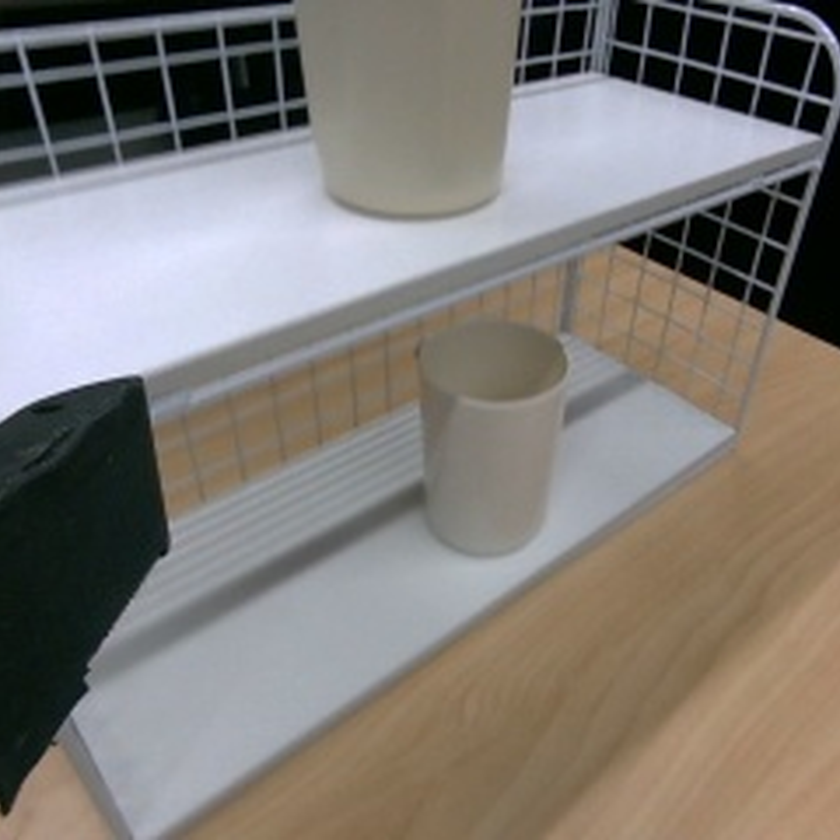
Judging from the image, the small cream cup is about 0.12m long.
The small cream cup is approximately 0.06m in width.
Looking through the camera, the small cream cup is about 0.34m away.
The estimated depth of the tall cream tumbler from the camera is 0.24m.
